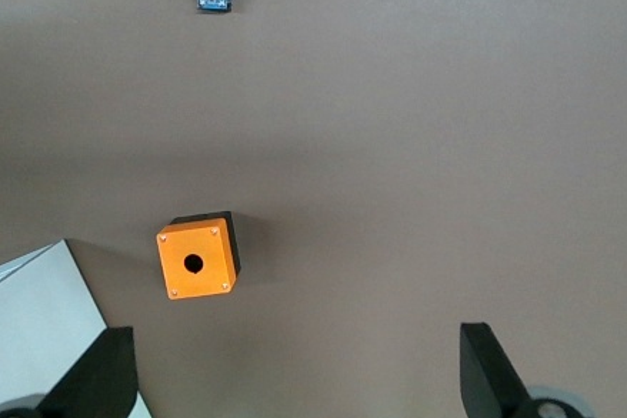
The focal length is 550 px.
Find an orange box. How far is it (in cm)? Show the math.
Location: (199, 256)
Edges: (192, 215), (204, 294)
Apparent span = sqrt((204 - 192)**2 + (294 - 215)**2) = 80 px
True span ~ 9.1 cm
Distance from the camera = focal length * true span / apparent span = 550 * 9.1 / 80 = 62.6 cm
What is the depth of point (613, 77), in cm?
63.8
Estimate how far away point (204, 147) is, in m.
0.664
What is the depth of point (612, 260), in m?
0.671
